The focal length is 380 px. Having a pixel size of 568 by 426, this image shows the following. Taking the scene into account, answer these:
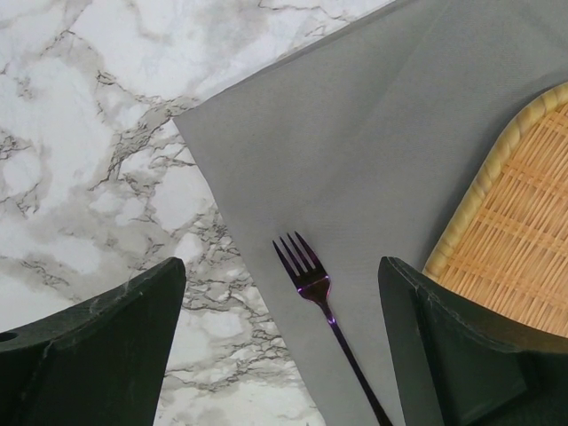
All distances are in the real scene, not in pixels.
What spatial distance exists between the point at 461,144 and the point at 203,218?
0.181m

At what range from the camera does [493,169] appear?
21.6 cm

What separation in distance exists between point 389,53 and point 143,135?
0.172 m

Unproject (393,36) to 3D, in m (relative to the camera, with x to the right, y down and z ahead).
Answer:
(0.066, -0.106, 0.229)

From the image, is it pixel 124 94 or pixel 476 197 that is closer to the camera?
pixel 476 197

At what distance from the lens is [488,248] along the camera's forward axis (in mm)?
236

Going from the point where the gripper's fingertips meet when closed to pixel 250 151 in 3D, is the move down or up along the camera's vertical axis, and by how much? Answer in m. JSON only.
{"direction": "up", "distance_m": 0.060}

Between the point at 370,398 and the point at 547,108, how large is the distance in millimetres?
230

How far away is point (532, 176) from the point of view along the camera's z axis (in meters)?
0.223

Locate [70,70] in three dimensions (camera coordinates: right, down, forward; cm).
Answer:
(-14.6, -9.8, 26.9)

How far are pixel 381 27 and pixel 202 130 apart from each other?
0.128 m

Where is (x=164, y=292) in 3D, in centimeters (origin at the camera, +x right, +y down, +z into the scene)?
(-3.9, 2.6, 12.6)

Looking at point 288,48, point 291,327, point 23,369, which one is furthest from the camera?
point 291,327

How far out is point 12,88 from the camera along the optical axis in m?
0.279

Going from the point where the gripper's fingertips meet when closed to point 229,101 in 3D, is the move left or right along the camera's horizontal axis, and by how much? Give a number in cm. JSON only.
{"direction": "left", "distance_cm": 3.4}

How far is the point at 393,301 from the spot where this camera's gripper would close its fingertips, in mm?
44

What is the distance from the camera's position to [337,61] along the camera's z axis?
9.31 inches

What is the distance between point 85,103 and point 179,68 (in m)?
0.073

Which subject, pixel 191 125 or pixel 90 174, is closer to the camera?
pixel 191 125

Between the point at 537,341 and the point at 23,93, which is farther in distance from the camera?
the point at 23,93

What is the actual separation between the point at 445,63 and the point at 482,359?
8.17 inches

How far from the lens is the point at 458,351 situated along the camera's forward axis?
0.251ft

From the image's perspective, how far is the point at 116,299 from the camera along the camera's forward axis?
0.328ft

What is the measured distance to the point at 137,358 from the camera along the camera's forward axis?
0.105 m

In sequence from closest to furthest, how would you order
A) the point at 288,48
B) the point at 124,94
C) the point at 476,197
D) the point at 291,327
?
the point at 476,197 < the point at 288,48 < the point at 124,94 < the point at 291,327

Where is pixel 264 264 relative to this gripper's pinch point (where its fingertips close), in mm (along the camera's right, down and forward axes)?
(-14, 16, 126)

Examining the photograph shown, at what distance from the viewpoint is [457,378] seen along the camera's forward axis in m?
0.077
